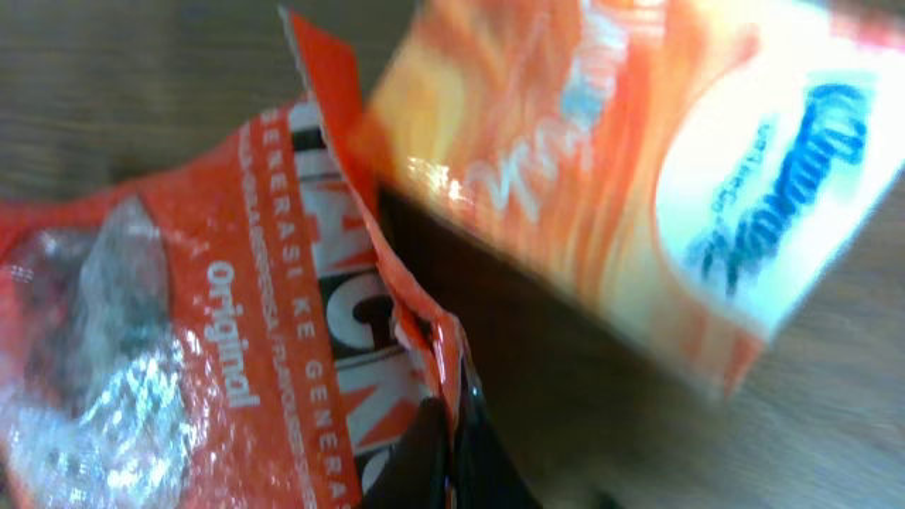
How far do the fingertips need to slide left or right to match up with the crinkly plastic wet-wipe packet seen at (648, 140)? 3.7 cm to the right
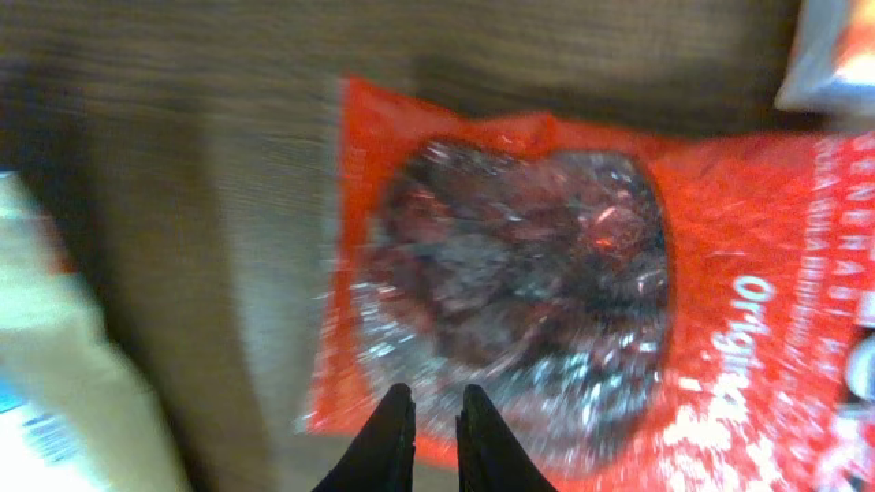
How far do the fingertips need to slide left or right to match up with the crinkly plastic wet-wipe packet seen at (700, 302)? 5.5 cm to the right
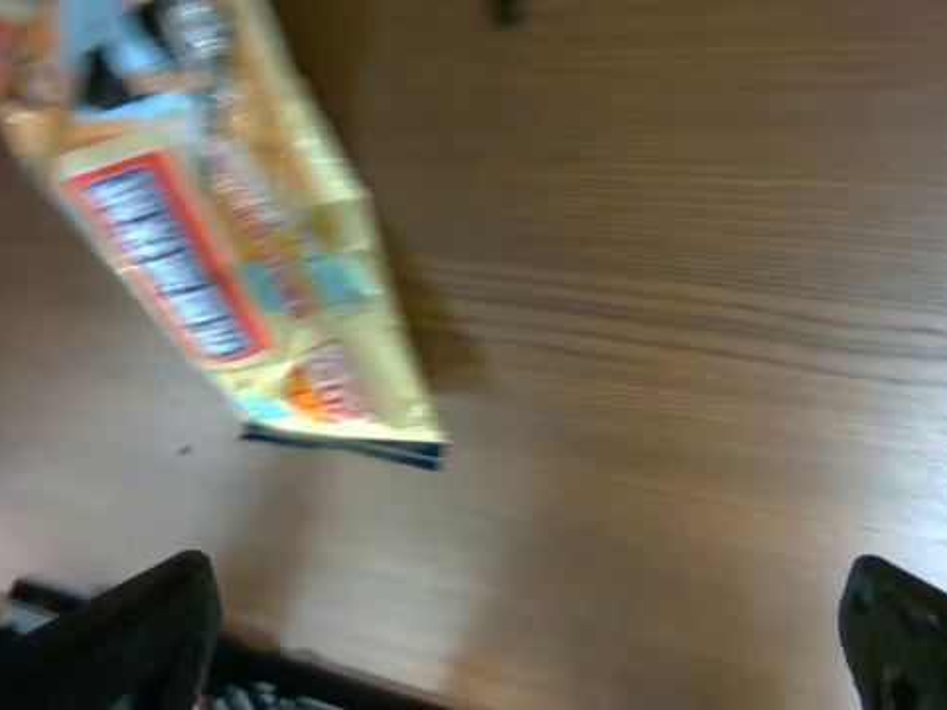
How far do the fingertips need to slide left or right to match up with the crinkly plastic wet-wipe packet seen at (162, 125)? 11.9 cm to the left
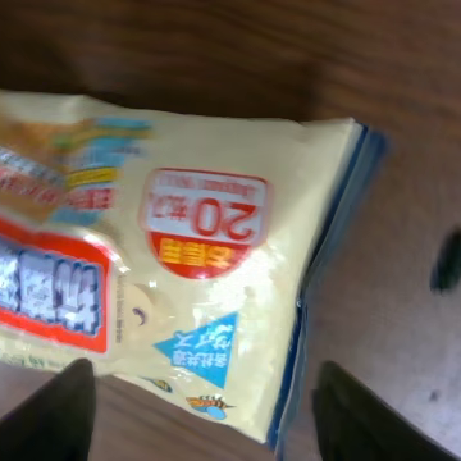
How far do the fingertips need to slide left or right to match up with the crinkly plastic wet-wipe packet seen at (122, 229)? 2.5 cm to the left
